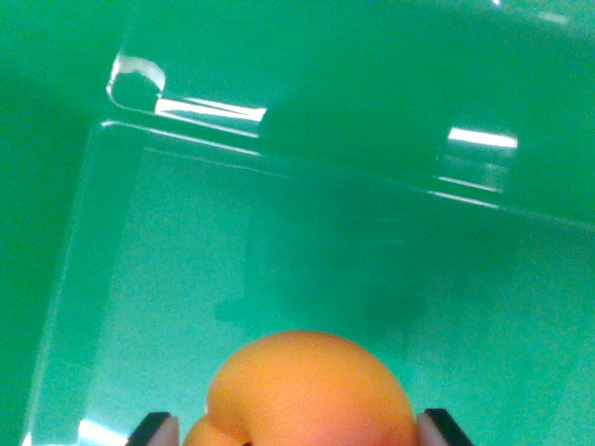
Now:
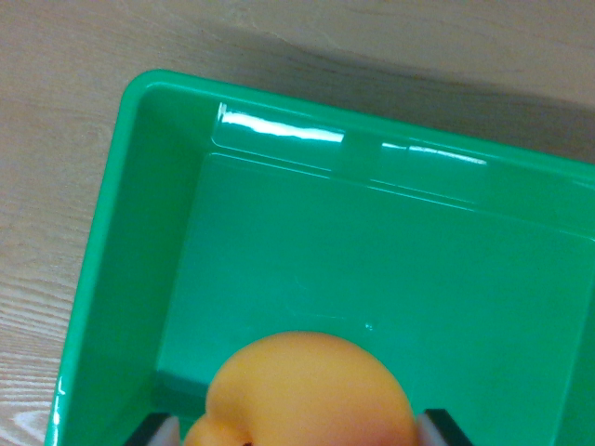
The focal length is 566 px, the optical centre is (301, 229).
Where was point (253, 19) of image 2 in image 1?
out of view
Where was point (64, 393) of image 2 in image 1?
out of view
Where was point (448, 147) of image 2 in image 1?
out of view
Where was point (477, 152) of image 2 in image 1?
out of view
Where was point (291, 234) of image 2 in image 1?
[272, 291]
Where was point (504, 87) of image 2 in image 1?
out of view
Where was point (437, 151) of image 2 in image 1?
out of view
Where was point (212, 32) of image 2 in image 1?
out of view
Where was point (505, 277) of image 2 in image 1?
out of view
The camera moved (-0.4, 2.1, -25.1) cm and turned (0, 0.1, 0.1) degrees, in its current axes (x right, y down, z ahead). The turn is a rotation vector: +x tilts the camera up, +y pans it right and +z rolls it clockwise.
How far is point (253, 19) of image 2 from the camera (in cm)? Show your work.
Same point in image 1: out of view, so can't triangulate
Depth ≈ 49.1 cm
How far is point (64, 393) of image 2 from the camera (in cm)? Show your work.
Same point in image 1: out of view, so can't triangulate
Depth ≈ 36.9 cm
